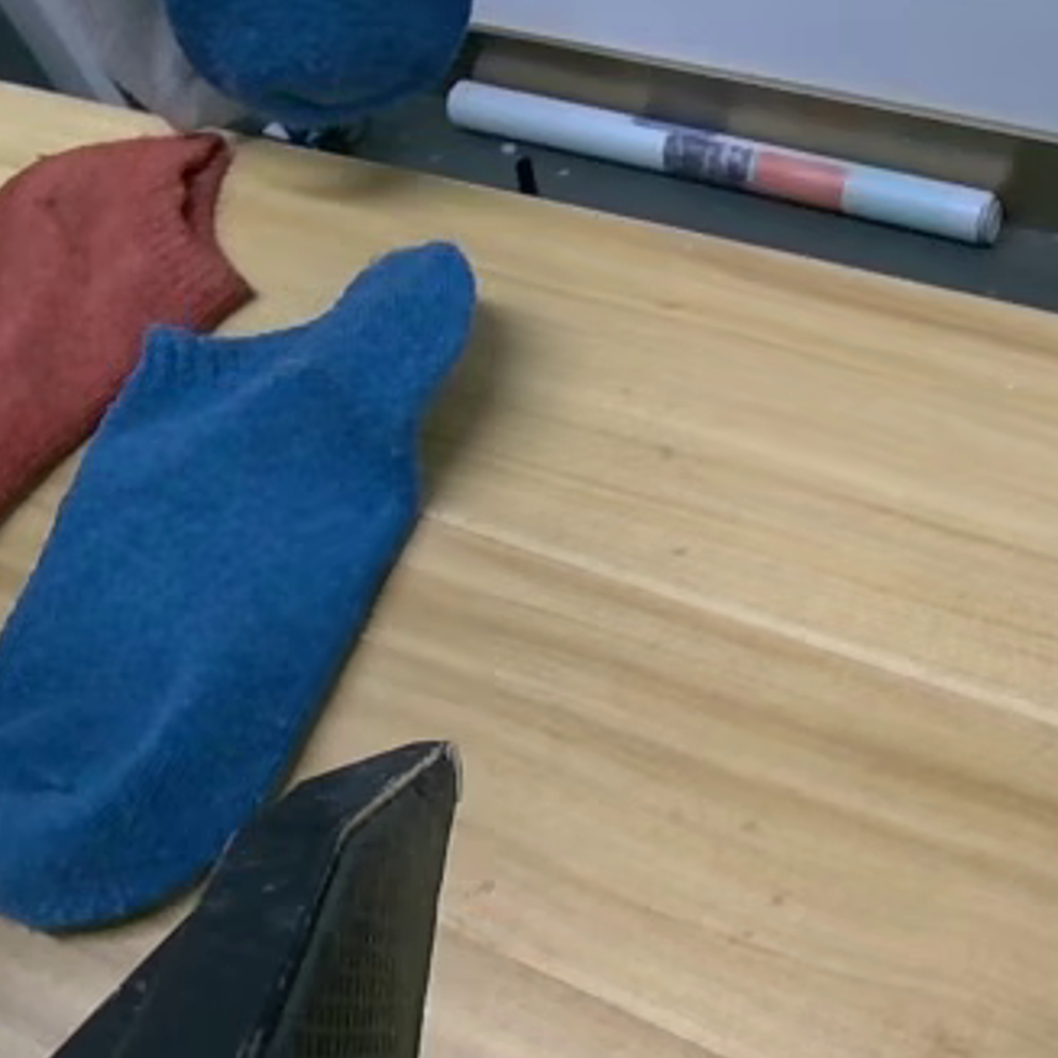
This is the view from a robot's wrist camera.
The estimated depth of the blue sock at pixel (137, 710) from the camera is 26.4 centimeters.
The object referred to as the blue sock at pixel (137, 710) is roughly 16.8 centimeters long.
